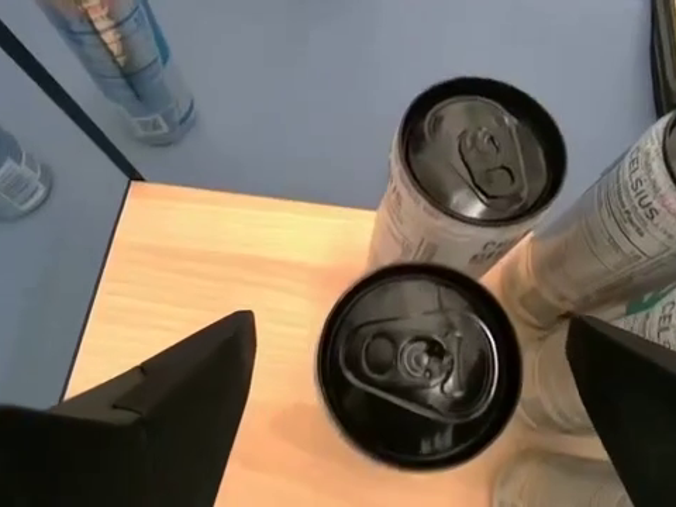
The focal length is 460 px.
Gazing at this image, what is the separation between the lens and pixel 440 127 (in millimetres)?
144

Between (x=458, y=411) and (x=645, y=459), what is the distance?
0.041 m

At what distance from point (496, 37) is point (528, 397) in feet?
1.064

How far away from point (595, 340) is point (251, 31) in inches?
15.49

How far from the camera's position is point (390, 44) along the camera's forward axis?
399 mm

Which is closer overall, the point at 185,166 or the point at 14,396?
the point at 14,396

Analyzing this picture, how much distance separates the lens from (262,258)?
11.44 inches

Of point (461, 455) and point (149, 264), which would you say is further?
point (149, 264)

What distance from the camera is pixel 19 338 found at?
0.315 m

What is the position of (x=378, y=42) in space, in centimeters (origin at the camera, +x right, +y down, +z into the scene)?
(3.6, -18.4, 39.9)

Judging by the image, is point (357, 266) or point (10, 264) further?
point (10, 264)

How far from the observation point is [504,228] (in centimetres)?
13.4

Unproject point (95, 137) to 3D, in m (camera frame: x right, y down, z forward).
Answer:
(-0.133, -0.064, 0.265)

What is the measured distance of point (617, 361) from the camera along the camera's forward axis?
0.087 metres

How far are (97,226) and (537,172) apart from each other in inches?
12.14

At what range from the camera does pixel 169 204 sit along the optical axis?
30.1 cm

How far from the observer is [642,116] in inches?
14.92
